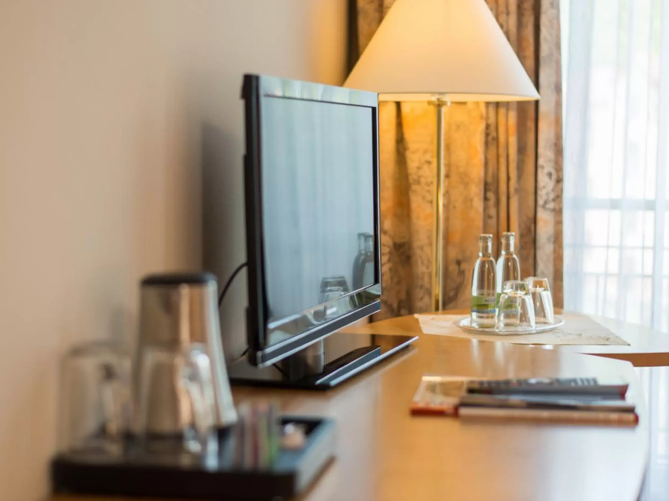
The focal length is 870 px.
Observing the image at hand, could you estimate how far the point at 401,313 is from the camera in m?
2.99

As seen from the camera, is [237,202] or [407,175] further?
[407,175]

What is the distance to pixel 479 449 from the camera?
1.15 meters

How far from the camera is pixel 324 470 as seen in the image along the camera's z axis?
106 centimetres

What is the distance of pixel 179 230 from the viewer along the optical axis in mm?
1423

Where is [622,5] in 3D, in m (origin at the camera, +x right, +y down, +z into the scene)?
(0.97, -0.83, 2.94)

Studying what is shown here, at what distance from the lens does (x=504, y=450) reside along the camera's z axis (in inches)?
45.2

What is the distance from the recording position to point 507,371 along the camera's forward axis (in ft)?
5.32

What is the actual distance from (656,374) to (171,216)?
221 cm

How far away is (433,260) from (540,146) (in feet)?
1.89

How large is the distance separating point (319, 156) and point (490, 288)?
75cm

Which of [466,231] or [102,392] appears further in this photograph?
[466,231]

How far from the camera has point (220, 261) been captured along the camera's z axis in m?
1.62

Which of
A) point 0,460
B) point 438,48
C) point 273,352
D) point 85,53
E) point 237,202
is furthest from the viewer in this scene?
point 438,48

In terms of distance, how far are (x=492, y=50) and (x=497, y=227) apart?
77 cm

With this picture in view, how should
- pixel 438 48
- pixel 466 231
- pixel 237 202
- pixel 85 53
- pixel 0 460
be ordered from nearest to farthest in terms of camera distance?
pixel 0 460, pixel 85 53, pixel 237 202, pixel 438 48, pixel 466 231

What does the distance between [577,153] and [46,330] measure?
2.39m

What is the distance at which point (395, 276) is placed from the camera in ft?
9.71

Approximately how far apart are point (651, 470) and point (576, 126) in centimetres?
126

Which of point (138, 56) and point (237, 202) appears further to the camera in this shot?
point (237, 202)

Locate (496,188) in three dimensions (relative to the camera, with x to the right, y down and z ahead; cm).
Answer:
(54, -21, 292)

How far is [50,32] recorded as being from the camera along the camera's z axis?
998 millimetres

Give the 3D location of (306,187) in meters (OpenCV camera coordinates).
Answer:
(-0.05, -0.11, 1.51)
